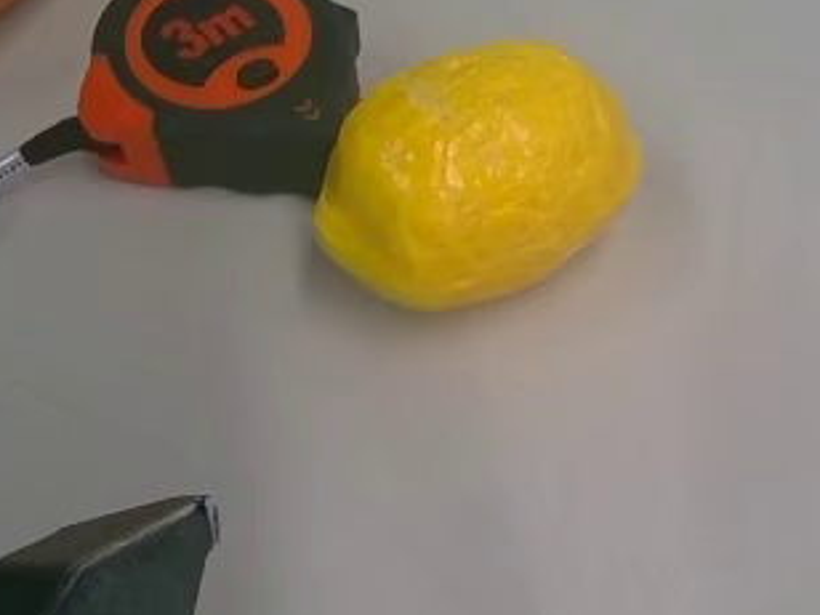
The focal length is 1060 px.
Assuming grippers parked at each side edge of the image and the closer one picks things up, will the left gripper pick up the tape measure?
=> Yes
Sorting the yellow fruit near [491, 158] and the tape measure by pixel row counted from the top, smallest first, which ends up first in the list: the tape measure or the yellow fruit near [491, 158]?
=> The tape measure
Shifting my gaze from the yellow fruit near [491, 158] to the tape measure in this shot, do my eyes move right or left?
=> Left
